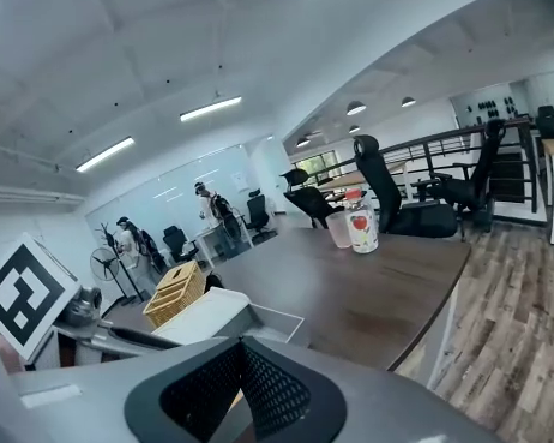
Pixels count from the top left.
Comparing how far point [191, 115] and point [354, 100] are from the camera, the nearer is point [191, 115].
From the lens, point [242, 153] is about four hundred twenty-one centimetres away.
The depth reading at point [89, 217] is two hundred ninety-two centimetres.
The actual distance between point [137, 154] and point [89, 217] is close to one hundred ninety-two centimetres.
